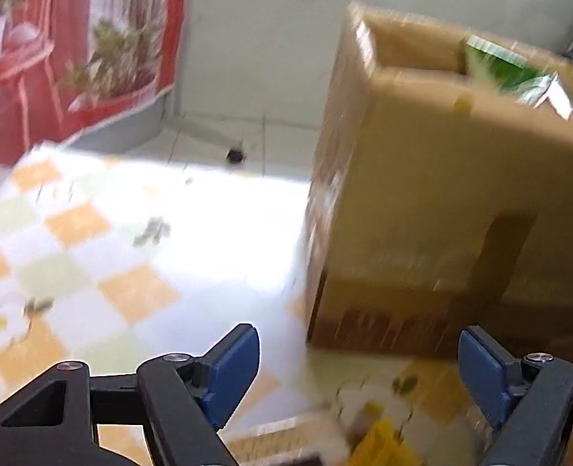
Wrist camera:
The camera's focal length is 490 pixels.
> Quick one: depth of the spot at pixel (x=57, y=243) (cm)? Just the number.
40.6
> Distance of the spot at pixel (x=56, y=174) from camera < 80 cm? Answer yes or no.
Yes.
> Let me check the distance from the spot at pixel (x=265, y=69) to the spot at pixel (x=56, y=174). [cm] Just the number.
123.9
